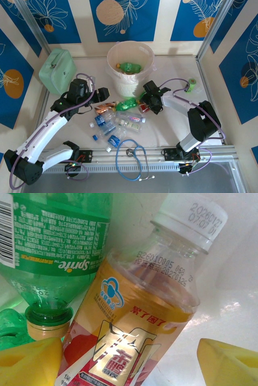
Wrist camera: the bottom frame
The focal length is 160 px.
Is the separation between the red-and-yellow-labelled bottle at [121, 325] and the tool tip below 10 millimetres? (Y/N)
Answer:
N
